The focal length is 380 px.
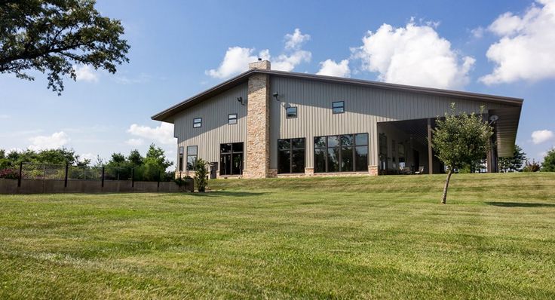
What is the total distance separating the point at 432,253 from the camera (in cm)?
436

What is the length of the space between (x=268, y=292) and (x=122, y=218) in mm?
5003

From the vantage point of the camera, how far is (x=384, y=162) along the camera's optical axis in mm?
28344

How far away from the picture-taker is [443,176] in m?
22.6

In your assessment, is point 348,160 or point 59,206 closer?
point 59,206

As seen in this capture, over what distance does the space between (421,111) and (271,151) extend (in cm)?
1167

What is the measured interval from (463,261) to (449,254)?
0.34m

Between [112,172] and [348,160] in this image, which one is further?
[348,160]

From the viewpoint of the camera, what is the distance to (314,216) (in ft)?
27.0

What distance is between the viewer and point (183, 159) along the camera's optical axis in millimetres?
35156

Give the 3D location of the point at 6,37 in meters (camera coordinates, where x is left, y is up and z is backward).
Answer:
(11.47, 4.77, -16.14)

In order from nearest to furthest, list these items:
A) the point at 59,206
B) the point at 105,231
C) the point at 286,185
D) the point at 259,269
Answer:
the point at 259,269, the point at 105,231, the point at 59,206, the point at 286,185

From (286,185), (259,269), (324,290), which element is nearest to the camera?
(324,290)

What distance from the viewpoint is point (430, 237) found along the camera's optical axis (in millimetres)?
5574

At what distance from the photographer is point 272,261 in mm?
3740

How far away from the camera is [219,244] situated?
181 inches

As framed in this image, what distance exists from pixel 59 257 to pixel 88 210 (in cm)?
481

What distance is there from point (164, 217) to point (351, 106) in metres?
22.3

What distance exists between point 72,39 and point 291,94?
16.0 metres

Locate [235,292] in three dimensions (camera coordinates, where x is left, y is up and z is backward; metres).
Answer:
(0.30, -1.03, -2.74)

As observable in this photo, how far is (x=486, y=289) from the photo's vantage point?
10.0 ft

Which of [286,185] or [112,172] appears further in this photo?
[286,185]

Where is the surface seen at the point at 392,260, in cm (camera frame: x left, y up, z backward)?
(-119, -114, -393)
